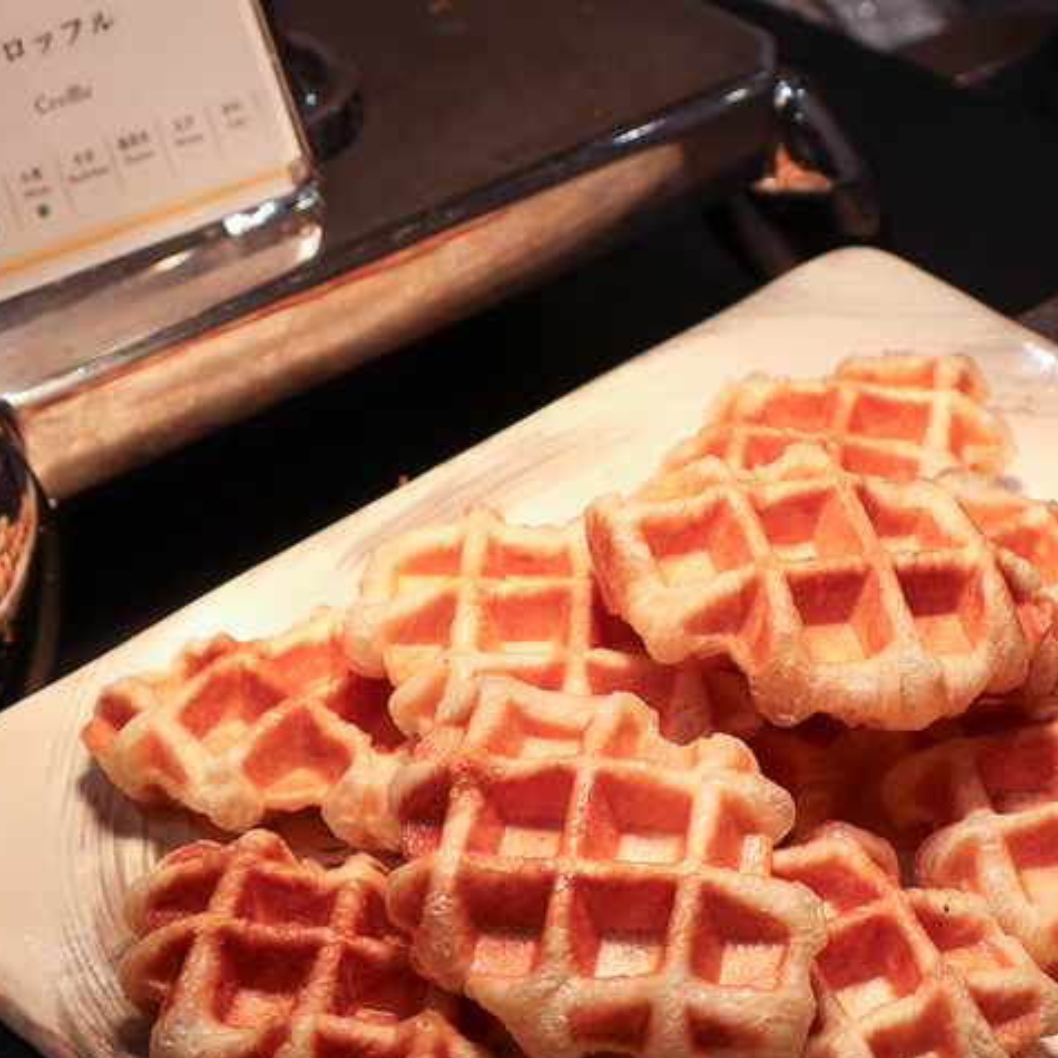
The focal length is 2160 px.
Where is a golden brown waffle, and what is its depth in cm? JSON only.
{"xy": [823, 586], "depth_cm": 43.0}
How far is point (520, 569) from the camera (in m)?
0.473
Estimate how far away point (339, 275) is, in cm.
52.6
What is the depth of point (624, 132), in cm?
56.8
